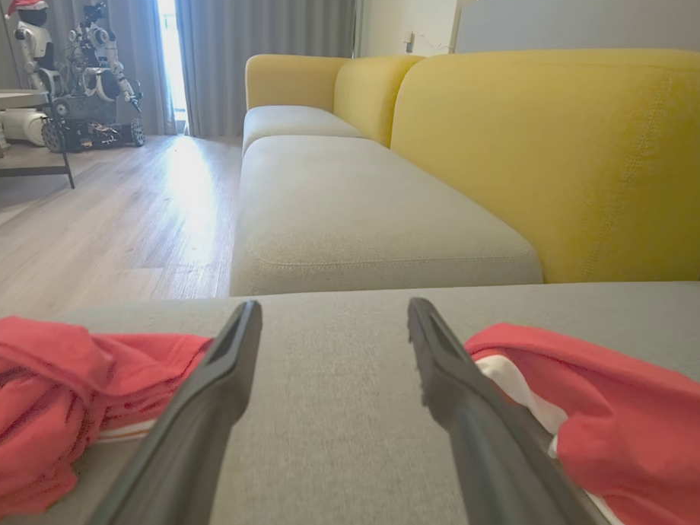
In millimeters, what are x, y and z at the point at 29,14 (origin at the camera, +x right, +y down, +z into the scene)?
(-2338, -1826, 2543)

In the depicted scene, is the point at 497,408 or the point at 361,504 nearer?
the point at 497,408

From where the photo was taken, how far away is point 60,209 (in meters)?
1.579

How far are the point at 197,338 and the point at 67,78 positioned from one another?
3520mm

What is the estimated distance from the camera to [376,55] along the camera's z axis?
274.0cm

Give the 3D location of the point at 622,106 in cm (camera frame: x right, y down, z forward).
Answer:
(42.9, -24.6, 60.1)

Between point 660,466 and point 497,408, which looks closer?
point 497,408

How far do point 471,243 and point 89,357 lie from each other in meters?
0.605

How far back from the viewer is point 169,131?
333.0 centimetres

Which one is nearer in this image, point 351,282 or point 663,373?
point 663,373

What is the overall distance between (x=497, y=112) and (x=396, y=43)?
1.772 m

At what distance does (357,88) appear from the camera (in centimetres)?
206.3

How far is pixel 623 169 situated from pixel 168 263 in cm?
122.7

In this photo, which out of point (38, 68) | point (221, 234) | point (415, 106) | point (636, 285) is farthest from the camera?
point (38, 68)

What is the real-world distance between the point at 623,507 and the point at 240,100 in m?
3.735

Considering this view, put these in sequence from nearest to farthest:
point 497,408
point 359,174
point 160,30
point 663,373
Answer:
point 497,408
point 663,373
point 359,174
point 160,30

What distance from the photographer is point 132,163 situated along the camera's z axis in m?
2.357

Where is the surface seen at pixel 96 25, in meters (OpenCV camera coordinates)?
(-1.855, -1.742, 2.619)

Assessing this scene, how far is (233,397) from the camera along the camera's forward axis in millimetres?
79

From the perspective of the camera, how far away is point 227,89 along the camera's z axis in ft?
10.867

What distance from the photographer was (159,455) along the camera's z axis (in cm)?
6.0

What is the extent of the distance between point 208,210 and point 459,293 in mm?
1503

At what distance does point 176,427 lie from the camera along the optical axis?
0.214 feet
